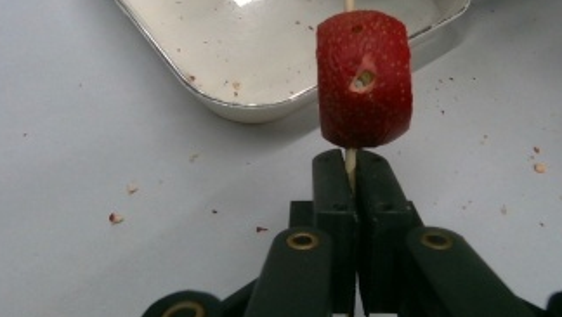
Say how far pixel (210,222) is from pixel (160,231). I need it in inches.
~0.6 inches

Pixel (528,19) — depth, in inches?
~7.8 inches

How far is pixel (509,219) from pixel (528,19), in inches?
~5.1 inches

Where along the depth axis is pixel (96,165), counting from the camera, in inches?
~5.3 inches

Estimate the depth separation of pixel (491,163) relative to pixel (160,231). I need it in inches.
~0.8 inches

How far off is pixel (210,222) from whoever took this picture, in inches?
~5.0 inches

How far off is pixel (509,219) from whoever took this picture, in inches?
~5.2 inches

